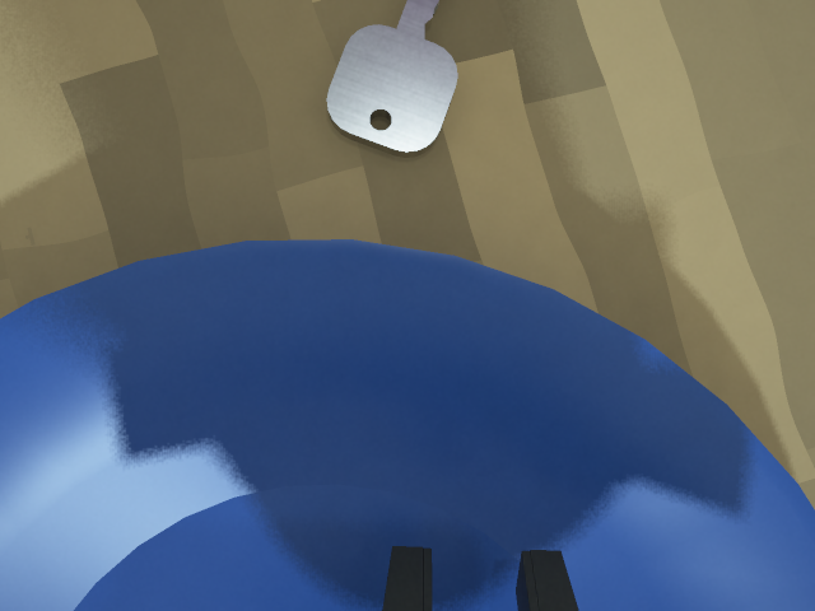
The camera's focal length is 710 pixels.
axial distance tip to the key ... 6.1 cm
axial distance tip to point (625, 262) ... 4.8 cm
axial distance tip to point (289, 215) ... 4.9 cm
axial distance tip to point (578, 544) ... 1.1 cm
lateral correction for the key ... left
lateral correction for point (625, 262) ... right by 3.0 cm
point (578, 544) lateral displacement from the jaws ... right by 1.8 cm
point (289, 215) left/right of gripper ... left
